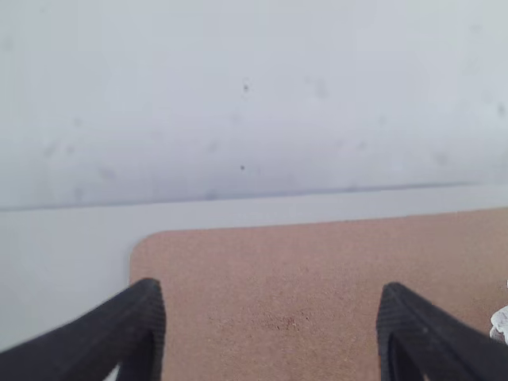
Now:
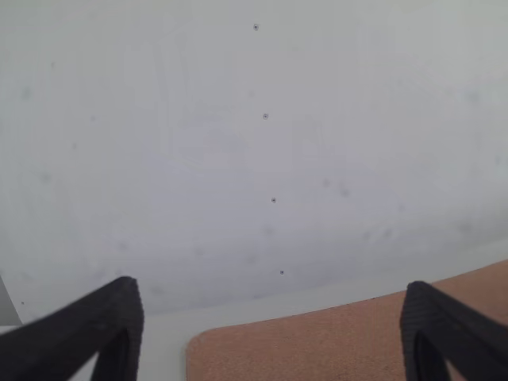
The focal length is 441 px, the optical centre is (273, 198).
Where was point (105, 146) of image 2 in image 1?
[75, 16]
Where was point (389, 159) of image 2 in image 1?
[376, 70]
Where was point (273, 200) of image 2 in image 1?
[245, 88]
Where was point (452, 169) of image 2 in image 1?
[440, 95]
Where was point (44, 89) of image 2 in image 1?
out of view
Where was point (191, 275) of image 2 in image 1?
[145, 160]
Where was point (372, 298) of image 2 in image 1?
[345, 221]
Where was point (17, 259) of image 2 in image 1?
out of view
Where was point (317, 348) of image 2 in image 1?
[280, 271]
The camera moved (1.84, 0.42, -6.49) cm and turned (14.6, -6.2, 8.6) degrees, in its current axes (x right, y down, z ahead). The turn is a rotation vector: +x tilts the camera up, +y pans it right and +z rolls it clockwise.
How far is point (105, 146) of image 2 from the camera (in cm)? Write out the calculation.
In image 1: (75, 16)
Lens distortion: too large to triangulate
Estimated depth ≈ 68.0 cm
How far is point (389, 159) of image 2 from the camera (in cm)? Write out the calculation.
In image 1: (376, 70)
Lens distortion: too large to triangulate
Estimated depth ≈ 78.3 cm
